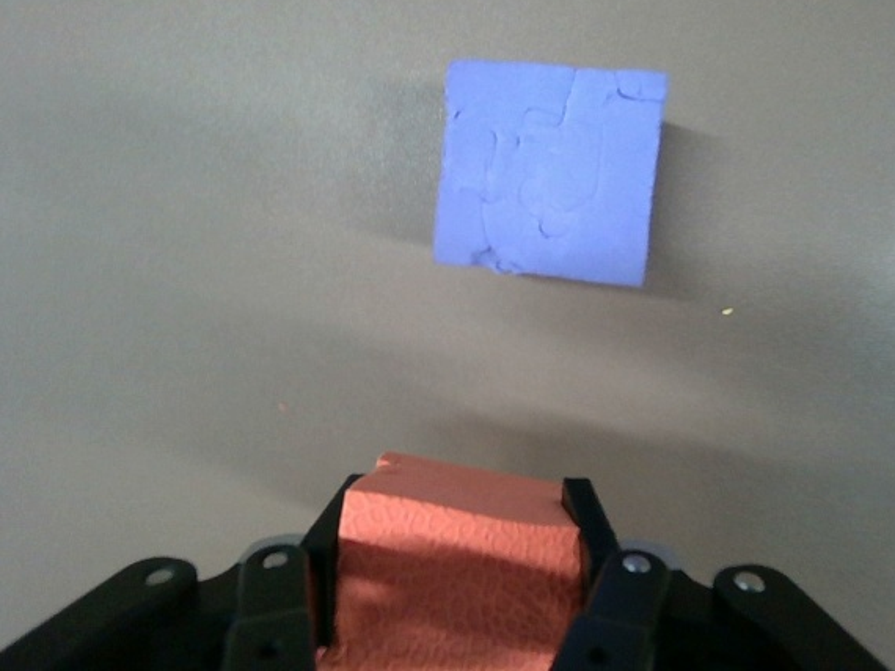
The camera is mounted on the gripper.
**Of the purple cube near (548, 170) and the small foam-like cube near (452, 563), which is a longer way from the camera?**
In terms of distance to the camera, between the purple cube near (548, 170) and the small foam-like cube near (452, 563) the larger belongs to the purple cube.

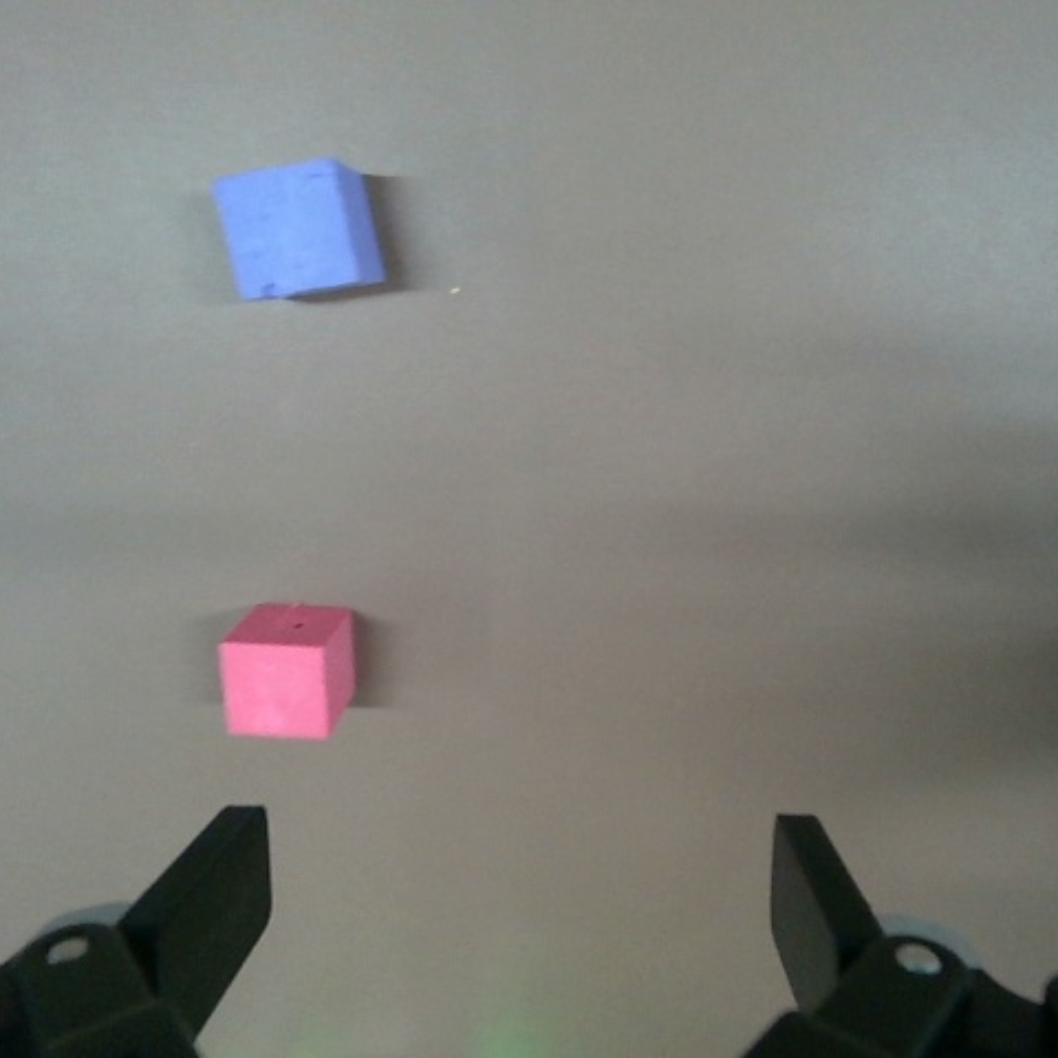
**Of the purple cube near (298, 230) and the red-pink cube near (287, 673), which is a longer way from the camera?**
In terms of distance to the camera, between the purple cube near (298, 230) and the red-pink cube near (287, 673) the larger belongs to the red-pink cube.

